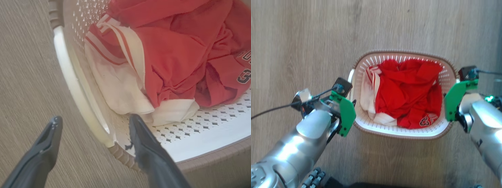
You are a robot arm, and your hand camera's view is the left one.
Q: Given 120 mm, is the point at (206, 51) nearer the camera than that?
a. Yes
b. No
A: b
Q: Could you estimate how much farther the point at (51, 104) is from the camera than the point at (213, 18)?
a. 123 mm
b. 186 mm
c. 54 mm
d. 81 mm
A: c
Q: Work out whether the point at (100, 156) or the point at (195, 101) is the more distant one.
a. the point at (100, 156)
b. the point at (195, 101)
A: a
Q: camera to the point at (42, 117) distance pls
a. 75 mm
b. 187 mm
c. 295 mm
d. 118 mm
A: c
Q: Less than 100 mm between the lens and the point at (25, 60)?
a. No
b. Yes
A: a
